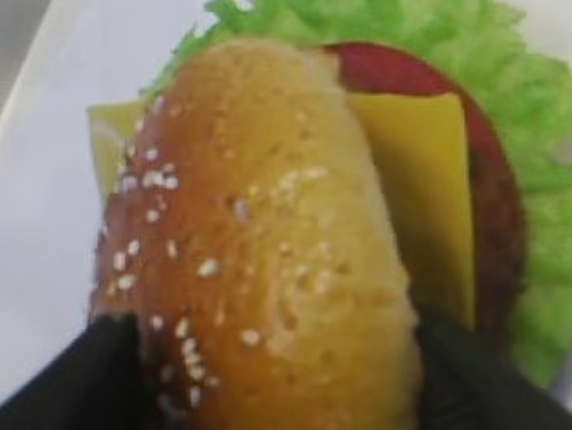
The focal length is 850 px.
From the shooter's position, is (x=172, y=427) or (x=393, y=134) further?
(x=393, y=134)

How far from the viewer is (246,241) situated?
0.107 metres

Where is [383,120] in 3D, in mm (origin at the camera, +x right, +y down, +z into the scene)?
(17, -16, 147)

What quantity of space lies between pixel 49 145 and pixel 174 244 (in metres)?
0.166

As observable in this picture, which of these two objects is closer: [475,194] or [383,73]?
[475,194]

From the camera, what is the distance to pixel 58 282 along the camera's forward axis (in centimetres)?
27.1

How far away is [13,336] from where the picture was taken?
285mm

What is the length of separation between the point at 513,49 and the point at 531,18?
1.6 cm

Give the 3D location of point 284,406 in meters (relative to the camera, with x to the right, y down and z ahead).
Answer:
(0.000, 0.023, 0.101)

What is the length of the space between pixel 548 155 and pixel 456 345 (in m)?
0.078

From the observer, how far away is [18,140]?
0.898ft

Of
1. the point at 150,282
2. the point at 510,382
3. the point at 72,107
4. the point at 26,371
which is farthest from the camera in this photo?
the point at 26,371

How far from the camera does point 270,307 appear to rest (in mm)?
103

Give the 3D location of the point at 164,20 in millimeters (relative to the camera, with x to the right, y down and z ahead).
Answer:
(-34, -55, 240)

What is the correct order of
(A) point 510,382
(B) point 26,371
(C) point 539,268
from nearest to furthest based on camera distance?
(A) point 510,382, (C) point 539,268, (B) point 26,371

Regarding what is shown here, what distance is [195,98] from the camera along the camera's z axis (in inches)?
4.82

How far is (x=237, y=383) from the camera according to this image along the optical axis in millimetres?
104

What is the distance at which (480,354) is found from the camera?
0.339 feet

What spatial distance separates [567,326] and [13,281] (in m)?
0.184

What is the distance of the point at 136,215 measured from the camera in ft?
0.409

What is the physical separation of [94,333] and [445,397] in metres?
0.045

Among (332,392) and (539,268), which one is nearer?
(332,392)

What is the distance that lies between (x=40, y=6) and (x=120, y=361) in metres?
0.185
